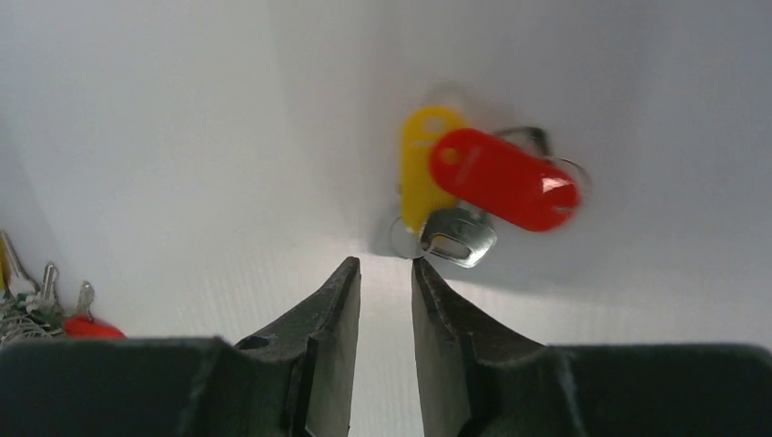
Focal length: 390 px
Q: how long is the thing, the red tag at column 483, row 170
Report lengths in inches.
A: I'd guess 1.9 inches.
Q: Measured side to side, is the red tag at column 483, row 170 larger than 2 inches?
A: Nope
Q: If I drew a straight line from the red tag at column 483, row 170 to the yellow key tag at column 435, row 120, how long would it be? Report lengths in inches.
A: Roughly 0.9 inches in a straight line.
